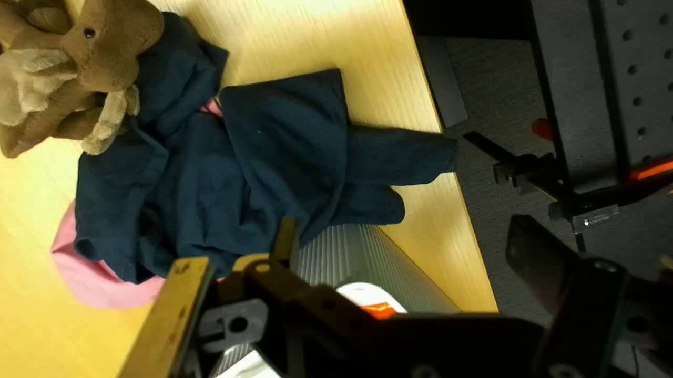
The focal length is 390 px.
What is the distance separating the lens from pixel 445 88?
3.290ft

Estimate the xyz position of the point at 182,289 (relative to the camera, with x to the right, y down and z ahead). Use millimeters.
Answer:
(-40, 26, 101)

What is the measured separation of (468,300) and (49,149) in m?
0.493

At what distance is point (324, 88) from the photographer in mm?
345

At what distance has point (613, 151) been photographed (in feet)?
1.055

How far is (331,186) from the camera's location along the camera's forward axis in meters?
0.350

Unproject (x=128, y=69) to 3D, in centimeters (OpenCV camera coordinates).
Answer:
(-15.0, -8.7, 27.8)

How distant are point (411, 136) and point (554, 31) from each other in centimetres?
14.6

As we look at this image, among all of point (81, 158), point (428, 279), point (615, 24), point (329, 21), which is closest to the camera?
point (615, 24)

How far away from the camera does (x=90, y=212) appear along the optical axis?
1.010 feet

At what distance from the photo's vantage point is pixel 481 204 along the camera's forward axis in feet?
4.129

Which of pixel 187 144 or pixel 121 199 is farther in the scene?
pixel 187 144

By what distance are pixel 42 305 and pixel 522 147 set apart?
1.214 meters

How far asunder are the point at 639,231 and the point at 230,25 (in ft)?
1.370

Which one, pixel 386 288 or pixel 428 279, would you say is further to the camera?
pixel 428 279

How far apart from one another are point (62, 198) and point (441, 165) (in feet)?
1.313

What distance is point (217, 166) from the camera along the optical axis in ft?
1.105

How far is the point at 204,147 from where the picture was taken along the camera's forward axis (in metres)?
0.337

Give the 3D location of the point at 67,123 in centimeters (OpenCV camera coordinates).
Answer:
(-21.8, -5.3, 31.3)

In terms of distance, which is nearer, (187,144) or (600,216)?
(600,216)

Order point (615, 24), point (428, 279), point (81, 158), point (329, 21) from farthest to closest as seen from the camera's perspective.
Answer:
point (428, 279) > point (329, 21) > point (81, 158) > point (615, 24)

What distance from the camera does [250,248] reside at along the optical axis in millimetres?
352

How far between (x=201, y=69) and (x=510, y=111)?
1053 millimetres
